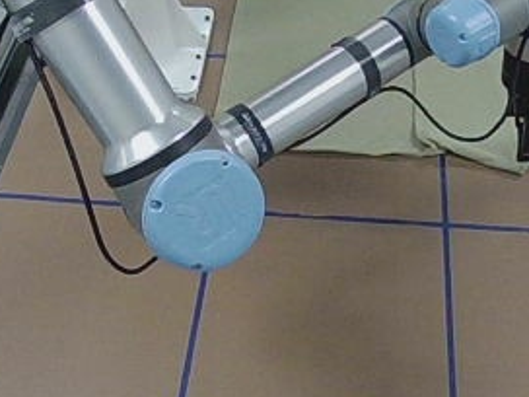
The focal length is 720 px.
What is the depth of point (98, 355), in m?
1.096
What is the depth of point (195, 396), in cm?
106.0
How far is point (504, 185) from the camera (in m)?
1.294
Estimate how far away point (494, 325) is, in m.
1.126
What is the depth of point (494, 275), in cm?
118.4
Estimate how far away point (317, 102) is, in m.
0.855
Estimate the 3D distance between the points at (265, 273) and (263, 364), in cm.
16.3
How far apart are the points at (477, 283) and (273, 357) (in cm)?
35.6
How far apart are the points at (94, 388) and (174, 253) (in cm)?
50.3
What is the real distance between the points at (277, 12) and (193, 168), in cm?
102.0
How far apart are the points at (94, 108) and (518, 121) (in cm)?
57.4
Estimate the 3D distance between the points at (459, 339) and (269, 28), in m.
0.802
